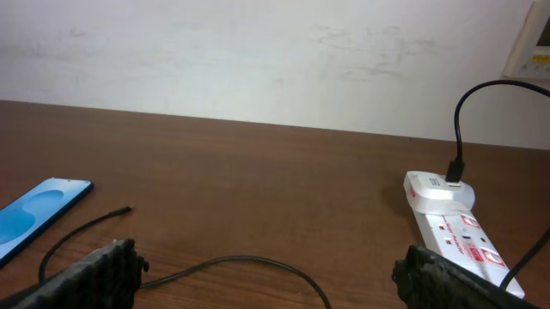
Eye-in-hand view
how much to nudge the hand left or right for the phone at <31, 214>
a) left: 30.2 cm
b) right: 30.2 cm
a
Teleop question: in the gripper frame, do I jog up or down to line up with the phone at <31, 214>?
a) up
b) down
b
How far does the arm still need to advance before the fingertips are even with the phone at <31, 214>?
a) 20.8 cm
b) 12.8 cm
a
